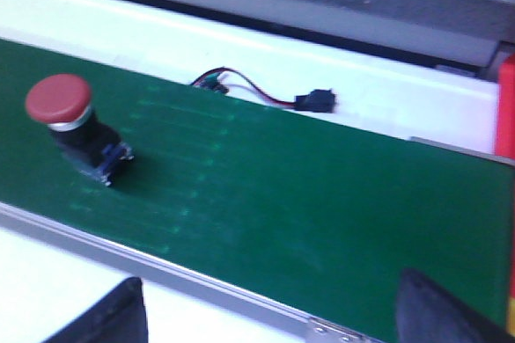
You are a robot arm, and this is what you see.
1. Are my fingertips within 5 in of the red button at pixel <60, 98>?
no
